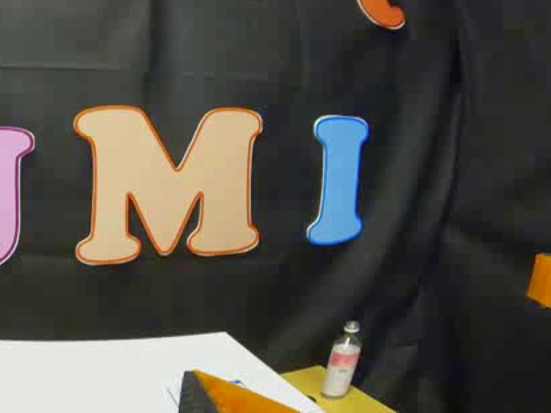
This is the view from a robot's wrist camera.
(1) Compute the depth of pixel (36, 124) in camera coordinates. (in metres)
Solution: 0.602 m
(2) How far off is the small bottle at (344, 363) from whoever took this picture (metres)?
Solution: 0.771 m
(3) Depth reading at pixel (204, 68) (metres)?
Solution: 0.733 m
